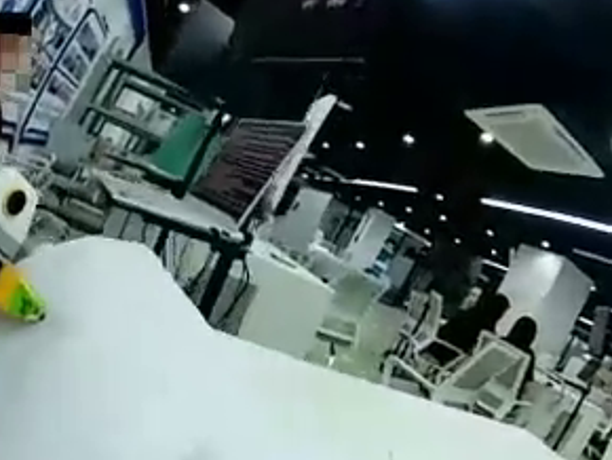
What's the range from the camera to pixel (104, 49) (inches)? 160.8 inches.
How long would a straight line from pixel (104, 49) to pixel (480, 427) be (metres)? 4.788 metres.
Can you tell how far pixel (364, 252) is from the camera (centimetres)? 550.7 centimetres.
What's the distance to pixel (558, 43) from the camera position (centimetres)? 244.7 centimetres.
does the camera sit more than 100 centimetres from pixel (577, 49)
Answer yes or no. Yes.
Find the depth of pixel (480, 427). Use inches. 31.9 inches.
